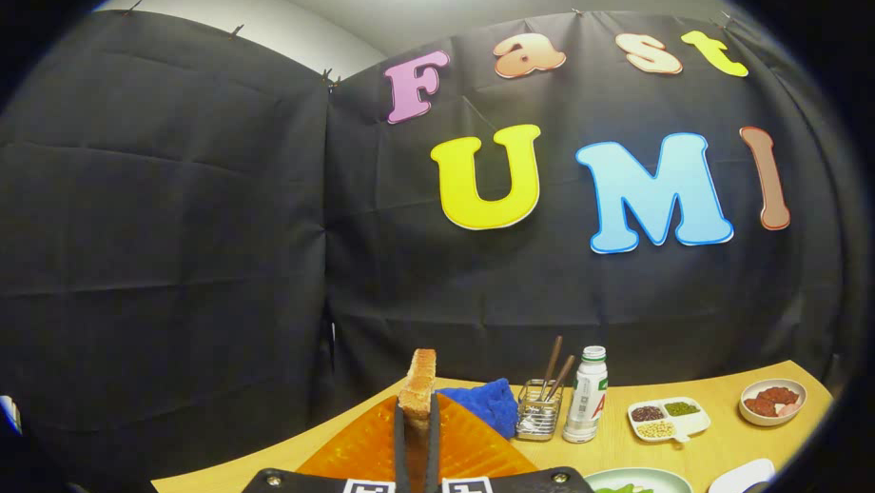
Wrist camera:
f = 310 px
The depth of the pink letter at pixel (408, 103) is 901 mm.
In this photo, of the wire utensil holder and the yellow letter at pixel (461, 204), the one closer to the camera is the wire utensil holder.
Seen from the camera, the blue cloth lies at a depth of 504 mm.
